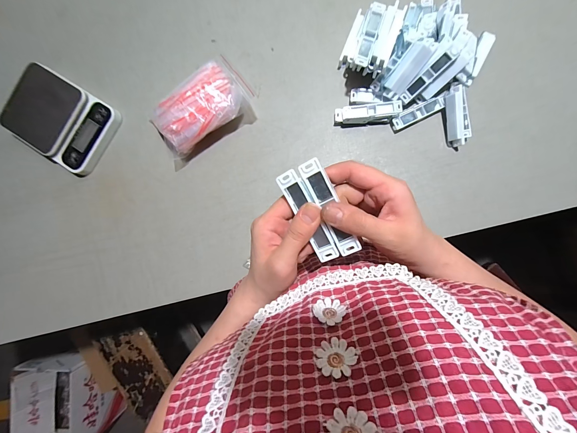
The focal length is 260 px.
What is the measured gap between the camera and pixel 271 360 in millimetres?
178

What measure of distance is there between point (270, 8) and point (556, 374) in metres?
0.616

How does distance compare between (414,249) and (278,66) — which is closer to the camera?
(414,249)

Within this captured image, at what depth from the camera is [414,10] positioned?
43.4 centimetres

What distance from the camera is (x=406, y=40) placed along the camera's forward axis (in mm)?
408

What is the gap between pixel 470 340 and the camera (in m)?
0.154

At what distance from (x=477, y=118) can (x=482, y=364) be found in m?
0.429

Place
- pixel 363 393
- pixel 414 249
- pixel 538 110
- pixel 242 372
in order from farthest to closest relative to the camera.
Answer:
pixel 538 110 > pixel 414 249 > pixel 242 372 > pixel 363 393

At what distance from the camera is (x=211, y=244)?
0.473 meters

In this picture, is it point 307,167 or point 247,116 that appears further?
point 247,116

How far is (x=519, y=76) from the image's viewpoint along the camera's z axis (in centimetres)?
42.7

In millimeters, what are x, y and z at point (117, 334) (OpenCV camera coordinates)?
(-540, 372, 808)

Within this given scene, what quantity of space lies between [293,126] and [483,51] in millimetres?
334

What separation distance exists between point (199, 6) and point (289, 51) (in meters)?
0.200

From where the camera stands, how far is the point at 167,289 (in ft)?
1.577

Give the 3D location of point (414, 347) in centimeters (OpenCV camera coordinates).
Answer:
(7.9, 8.1, 15.9)

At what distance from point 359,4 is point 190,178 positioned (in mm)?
440

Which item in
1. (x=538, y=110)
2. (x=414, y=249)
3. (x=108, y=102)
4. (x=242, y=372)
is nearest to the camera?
(x=242, y=372)

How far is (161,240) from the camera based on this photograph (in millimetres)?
490

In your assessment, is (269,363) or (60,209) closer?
(269,363)

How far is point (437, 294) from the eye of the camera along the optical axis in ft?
0.606

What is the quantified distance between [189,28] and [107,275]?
19.87 inches

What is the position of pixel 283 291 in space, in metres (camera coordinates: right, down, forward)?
(-0.005, 0.075, 0.254)
